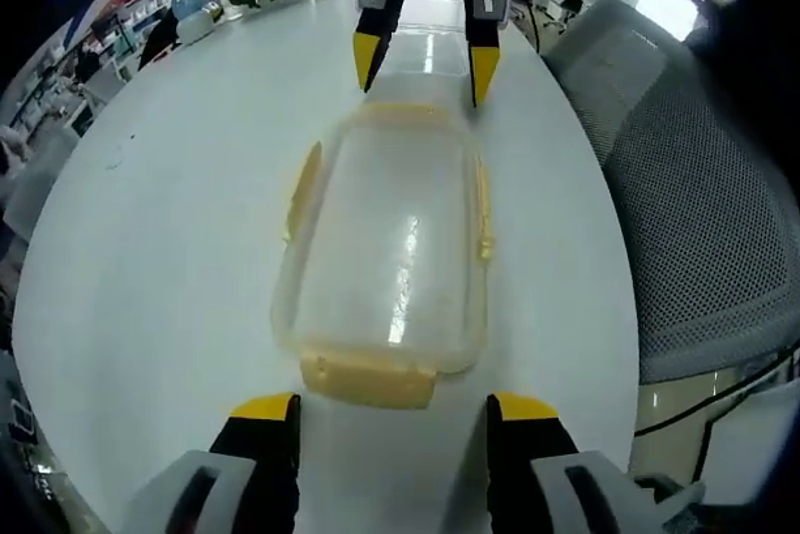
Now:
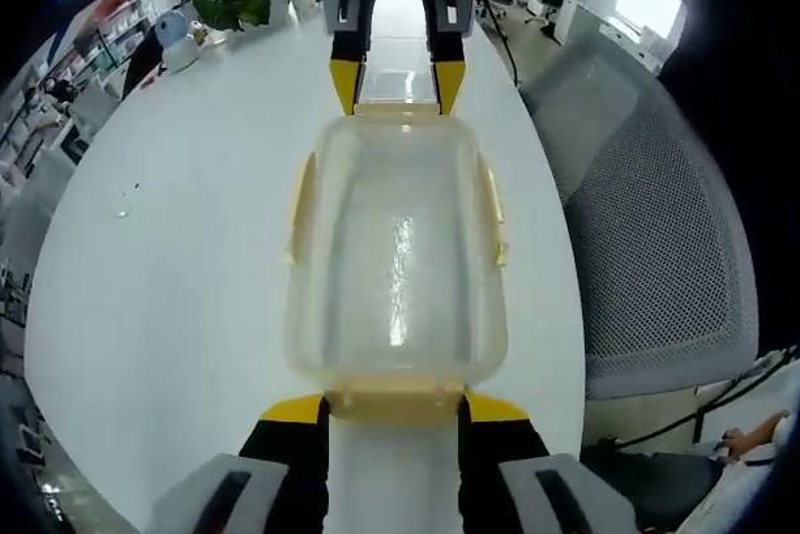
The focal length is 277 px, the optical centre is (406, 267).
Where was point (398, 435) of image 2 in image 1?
[385, 421]
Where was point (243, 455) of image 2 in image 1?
on the gripper
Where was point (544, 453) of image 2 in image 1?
on the gripper
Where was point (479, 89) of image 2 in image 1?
hidden
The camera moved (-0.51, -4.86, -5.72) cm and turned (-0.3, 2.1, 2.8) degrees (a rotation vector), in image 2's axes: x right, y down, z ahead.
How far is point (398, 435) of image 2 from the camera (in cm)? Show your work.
Same point in image 1: (385, 421)
Lens distortion: too large to triangulate
Estimated depth ≈ 17.9 cm
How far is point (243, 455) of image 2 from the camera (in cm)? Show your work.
Same point in image 1: it moves with the camera, so can't triangulate
Estimated depth ≈ 5.7 cm
